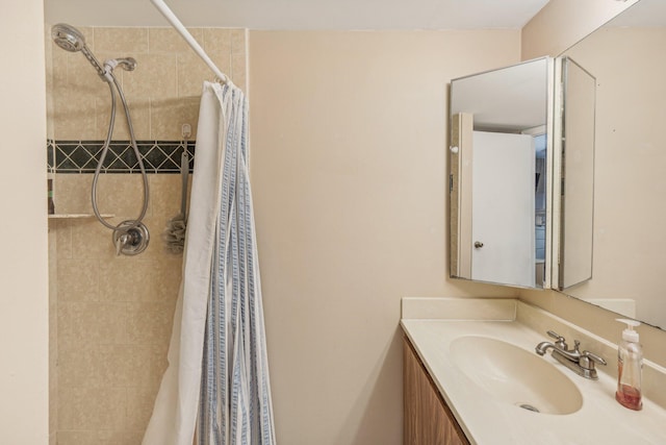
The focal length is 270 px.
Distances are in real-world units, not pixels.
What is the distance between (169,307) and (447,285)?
4.36 ft

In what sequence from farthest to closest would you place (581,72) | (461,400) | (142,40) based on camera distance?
(142,40) → (581,72) → (461,400)

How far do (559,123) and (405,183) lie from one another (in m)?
0.62

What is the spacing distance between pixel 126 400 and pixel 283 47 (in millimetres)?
1808

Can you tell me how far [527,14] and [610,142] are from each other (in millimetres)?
726

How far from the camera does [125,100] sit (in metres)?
1.24

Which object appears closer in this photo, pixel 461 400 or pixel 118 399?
pixel 461 400

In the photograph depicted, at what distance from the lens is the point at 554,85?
1083 mm

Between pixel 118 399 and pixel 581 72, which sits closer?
pixel 581 72

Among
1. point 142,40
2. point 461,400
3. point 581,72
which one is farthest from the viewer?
point 142,40

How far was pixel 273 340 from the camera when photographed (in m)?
1.31

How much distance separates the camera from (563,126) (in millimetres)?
1051

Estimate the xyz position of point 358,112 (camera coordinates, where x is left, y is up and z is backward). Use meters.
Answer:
(-0.12, 0.52, -1.30)

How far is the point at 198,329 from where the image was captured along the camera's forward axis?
40.3 inches

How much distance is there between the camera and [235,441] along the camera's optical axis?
99 centimetres

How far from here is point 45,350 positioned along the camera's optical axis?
0.29m

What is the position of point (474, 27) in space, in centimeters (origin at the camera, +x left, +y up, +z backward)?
(-65, 90, -127)

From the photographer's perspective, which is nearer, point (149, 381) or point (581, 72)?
point (581, 72)

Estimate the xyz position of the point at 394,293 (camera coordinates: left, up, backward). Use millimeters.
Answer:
(-299, -342, -1322)

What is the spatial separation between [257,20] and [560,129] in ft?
4.42

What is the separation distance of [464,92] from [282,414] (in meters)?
1.73

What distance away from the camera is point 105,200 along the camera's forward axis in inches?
49.9

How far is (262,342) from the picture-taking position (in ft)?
3.59
